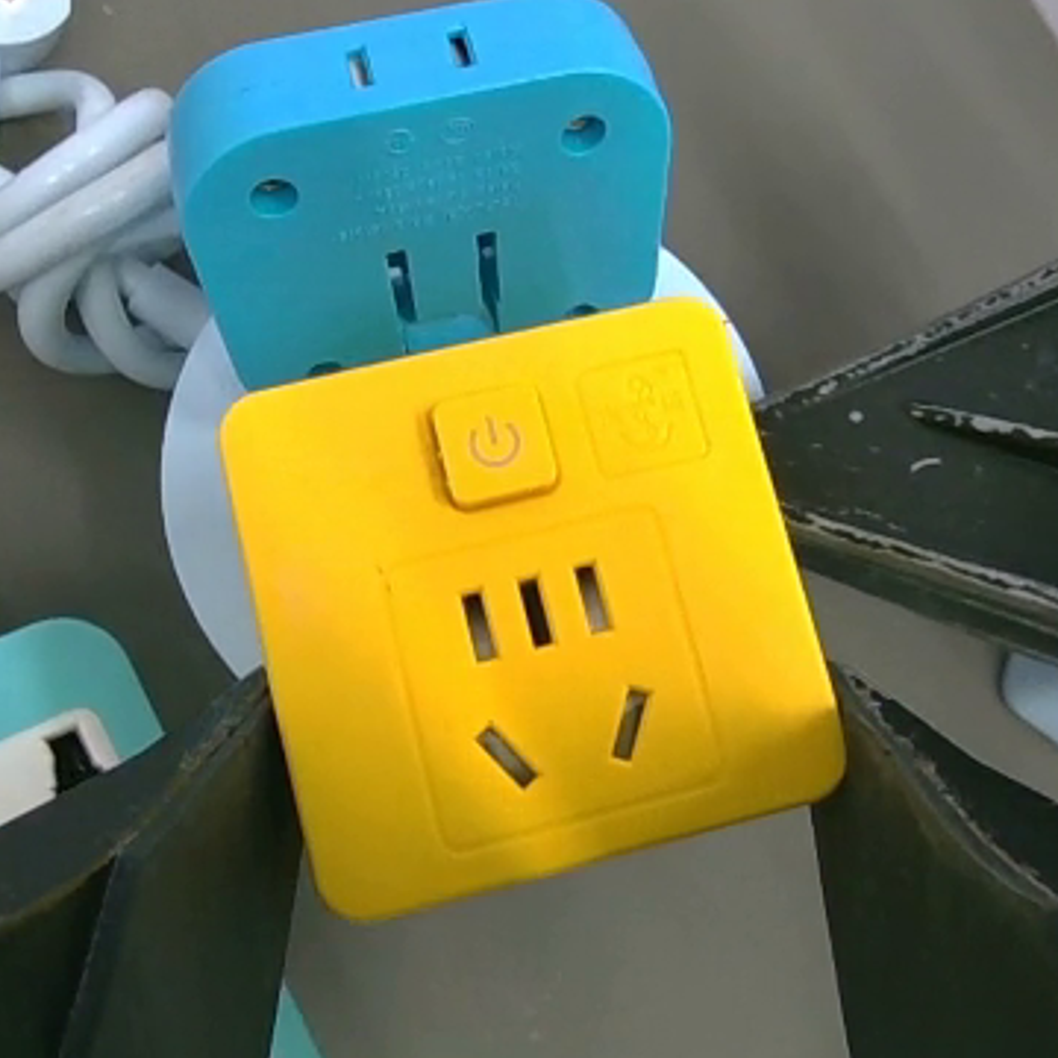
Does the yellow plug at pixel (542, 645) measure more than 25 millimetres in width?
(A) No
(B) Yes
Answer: (B) Yes
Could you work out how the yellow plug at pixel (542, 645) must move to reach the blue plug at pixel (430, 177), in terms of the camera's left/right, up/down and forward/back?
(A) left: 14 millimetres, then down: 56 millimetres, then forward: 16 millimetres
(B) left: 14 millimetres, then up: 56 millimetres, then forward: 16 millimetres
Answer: (B) left: 14 millimetres, then up: 56 millimetres, then forward: 16 millimetres
